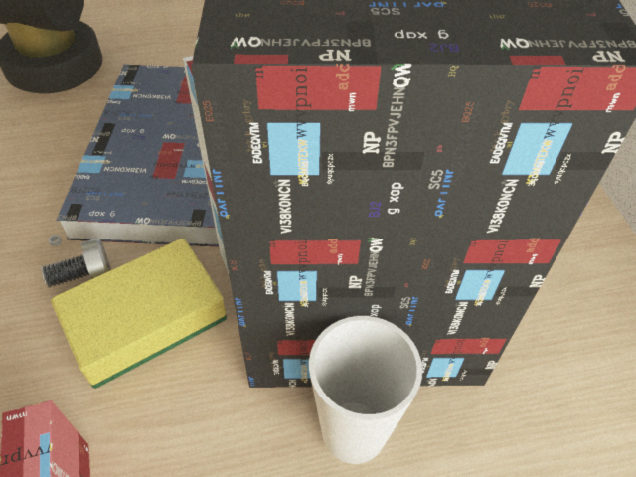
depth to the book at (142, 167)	54.6cm
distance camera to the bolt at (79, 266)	47.7cm
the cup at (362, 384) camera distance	40.9cm
